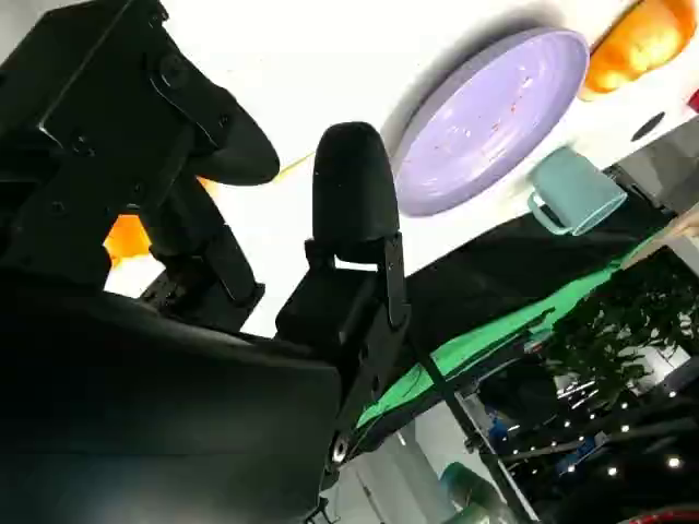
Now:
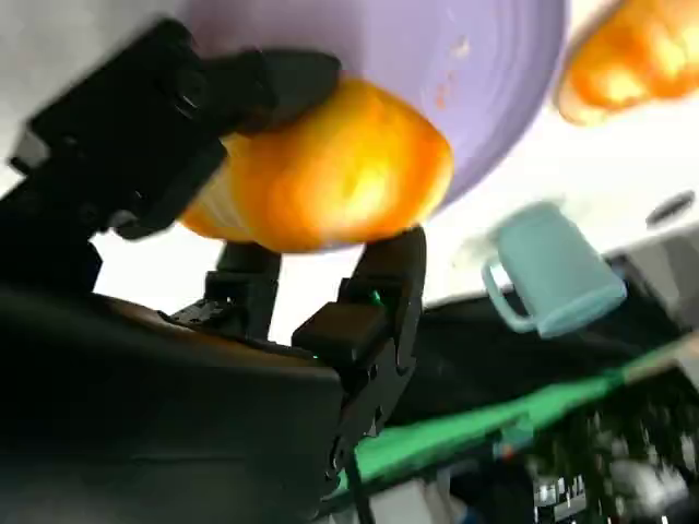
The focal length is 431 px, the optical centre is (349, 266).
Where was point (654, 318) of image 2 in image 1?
[644, 211]
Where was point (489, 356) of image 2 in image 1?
[520, 267]
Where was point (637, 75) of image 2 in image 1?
[622, 73]
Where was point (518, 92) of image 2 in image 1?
[556, 96]
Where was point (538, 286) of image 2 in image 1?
[569, 204]
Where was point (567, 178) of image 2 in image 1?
[577, 128]
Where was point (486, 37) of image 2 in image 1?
[540, 73]
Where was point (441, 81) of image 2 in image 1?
[513, 98]
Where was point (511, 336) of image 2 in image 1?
[534, 248]
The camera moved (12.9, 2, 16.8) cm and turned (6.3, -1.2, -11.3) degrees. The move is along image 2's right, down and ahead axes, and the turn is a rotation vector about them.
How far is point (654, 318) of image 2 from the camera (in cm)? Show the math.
In image 1: (644, 211)
Lens distortion: small
With the camera's turn undone = (644, 211) rotated by (-6.3, 1.2, 11.3) degrees = (658, 318)
Disparity in x = 658 - 654 = 4 px, too small to triangulate
Depth by eye ≈ 81.5 cm
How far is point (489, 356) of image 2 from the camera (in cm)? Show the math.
In image 1: (520, 267)
Lens distortion: small
With the camera's turn undone = (520, 267) rotated by (-6.3, 1.2, 11.3) degrees = (524, 350)
Disparity in x = 524 - 489 = 35 px
Pixels from centre = 524 - 349 = 175 px
Depth = (focal length * move right - pixels from centre * move ahead) / disparity = (431 * 12.9 - 175 * 16.8) / 35 = (5559.9 - 2940) / 35 = 2619.9 / 35 = 74.9 cm
